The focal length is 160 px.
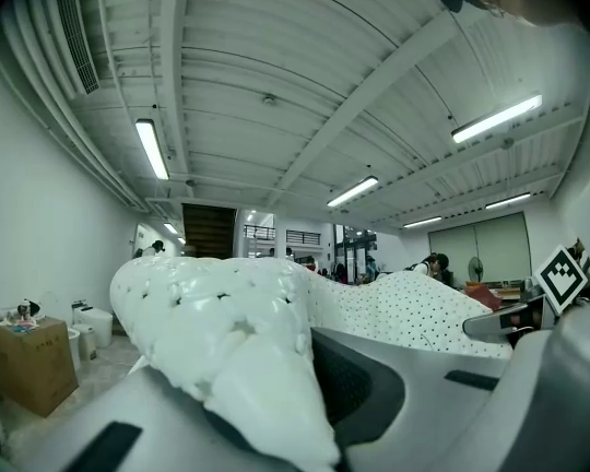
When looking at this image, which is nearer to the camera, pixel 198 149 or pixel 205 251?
pixel 198 149

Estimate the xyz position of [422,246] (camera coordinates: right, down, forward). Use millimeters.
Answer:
(4306, 280, 4801)

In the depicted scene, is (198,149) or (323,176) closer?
(198,149)

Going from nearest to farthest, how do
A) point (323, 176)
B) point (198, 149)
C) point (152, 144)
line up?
point (152, 144) < point (198, 149) < point (323, 176)

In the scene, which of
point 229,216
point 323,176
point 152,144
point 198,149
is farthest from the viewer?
point 229,216

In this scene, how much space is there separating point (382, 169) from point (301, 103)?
1899mm

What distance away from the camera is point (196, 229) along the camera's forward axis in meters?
3.96

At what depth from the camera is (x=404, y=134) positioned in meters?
1.87

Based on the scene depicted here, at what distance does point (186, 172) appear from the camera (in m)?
2.31

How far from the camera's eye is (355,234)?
4878mm

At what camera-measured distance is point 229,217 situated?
4.13 m

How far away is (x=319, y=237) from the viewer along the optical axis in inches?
186.64

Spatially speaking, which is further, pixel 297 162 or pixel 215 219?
pixel 215 219

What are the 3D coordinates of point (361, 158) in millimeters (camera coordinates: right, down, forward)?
(1063, -1261, 2480)

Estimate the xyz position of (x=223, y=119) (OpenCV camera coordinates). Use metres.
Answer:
(-0.849, -1.422, 1.702)

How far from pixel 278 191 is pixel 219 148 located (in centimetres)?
140.7

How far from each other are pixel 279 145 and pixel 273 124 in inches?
15.96

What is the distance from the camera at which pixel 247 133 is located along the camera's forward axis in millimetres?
1977

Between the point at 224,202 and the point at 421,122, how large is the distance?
3.74 metres

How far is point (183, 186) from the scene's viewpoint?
3.00 meters

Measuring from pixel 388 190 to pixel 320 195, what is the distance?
147.3cm

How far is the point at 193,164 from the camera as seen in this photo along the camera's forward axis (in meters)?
2.42

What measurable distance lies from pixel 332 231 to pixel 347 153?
269.3cm
